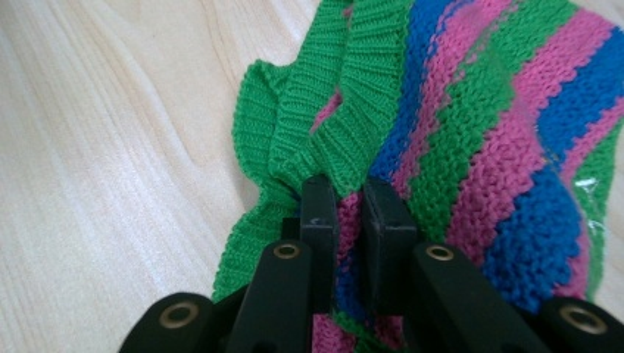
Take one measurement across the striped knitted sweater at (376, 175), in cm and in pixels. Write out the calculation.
Real span ≈ 9.9 cm
Edge pixels: (247, 175), (611, 175)
Span in the image = 611 − 247 = 364 px
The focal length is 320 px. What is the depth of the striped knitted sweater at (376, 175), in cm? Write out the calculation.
Distance = focal length × real span ÷ span in the image = 320 × 9.9 ÷ 364 = 8.7 cm
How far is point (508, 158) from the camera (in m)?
0.072
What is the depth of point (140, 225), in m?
0.113
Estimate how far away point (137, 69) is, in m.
0.128
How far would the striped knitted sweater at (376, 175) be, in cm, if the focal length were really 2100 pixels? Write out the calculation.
Distance = focal length × real span ÷ span in the image = 2100 × 9.9 ÷ 364 = 57.1 cm
